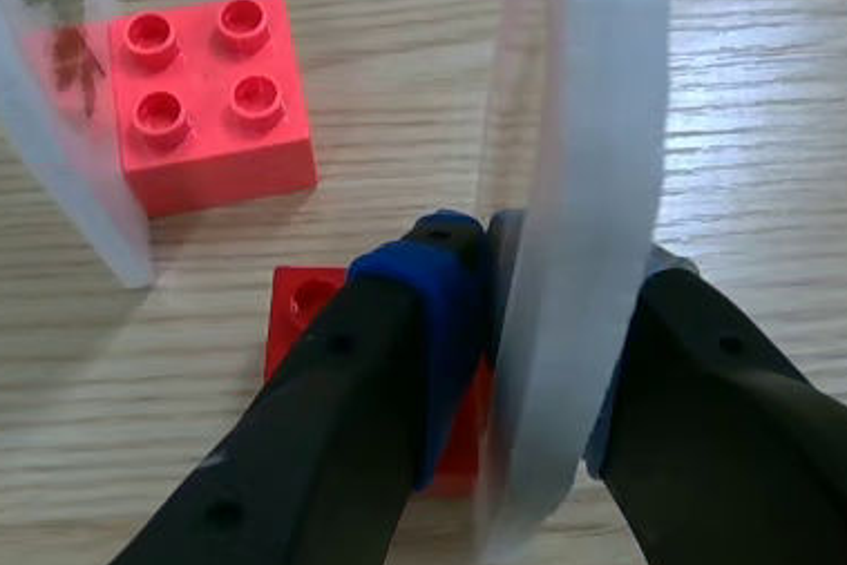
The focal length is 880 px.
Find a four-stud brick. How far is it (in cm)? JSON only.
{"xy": [213, 99], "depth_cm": 14.9}
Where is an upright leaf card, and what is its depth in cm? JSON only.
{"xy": [579, 43], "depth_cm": 8.3}
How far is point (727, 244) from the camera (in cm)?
16.8
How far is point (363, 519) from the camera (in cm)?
10.9
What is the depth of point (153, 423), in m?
0.149
